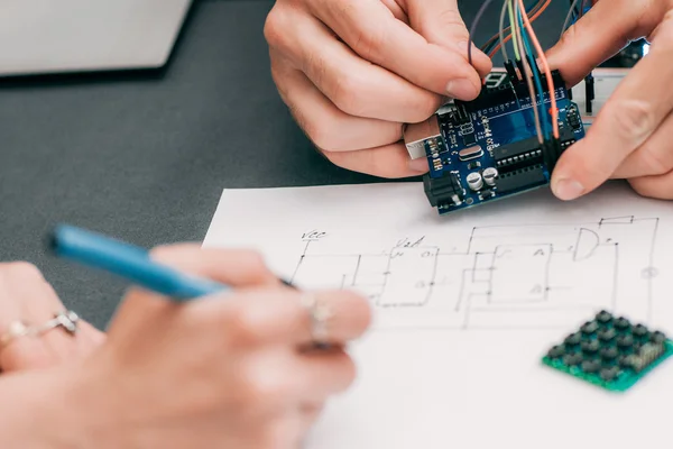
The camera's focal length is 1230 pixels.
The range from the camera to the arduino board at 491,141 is 568 millimeters.
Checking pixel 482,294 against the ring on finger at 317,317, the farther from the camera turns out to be pixel 482,294.
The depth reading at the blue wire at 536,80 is 569 millimeters.
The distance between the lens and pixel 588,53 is 575 millimeters.
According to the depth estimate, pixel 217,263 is 433 millimeters from the camera.
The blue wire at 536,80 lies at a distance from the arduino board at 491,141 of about 35 millimeters.
